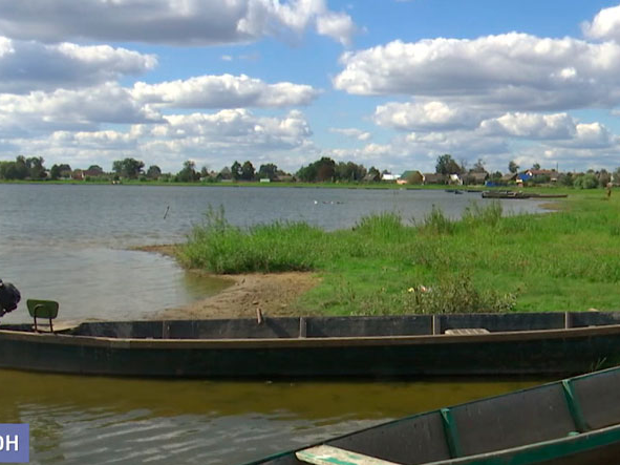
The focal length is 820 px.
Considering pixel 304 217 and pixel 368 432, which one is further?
pixel 304 217

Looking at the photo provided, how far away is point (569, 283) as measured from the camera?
57.2ft

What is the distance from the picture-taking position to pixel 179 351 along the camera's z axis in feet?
37.3

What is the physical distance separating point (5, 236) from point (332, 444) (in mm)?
36974

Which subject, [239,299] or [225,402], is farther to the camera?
[239,299]

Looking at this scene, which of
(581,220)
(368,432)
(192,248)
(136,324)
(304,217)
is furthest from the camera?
(304,217)

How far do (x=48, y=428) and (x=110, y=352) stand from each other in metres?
1.88

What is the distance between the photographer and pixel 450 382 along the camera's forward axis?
11330mm

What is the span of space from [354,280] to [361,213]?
140 ft

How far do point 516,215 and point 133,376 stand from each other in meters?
27.8

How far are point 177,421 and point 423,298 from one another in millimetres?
5476

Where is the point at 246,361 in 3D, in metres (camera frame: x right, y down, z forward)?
(-0.86, 1.77, 11.35)

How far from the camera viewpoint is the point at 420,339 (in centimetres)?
1117

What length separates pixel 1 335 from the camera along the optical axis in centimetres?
1216

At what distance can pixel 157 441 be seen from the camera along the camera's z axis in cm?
911

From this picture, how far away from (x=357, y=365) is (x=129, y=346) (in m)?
3.10

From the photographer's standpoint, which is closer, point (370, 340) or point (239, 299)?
point (370, 340)

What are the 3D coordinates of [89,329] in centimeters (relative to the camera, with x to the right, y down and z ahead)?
(-328, 146, 1273)

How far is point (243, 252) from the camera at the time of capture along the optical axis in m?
23.5

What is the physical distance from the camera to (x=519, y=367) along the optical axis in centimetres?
1133

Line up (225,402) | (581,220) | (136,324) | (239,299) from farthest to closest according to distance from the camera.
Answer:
(581,220) → (239,299) → (136,324) → (225,402)

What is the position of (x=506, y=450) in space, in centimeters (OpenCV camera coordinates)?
(153, 170, 626)

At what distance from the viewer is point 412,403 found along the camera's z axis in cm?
1046
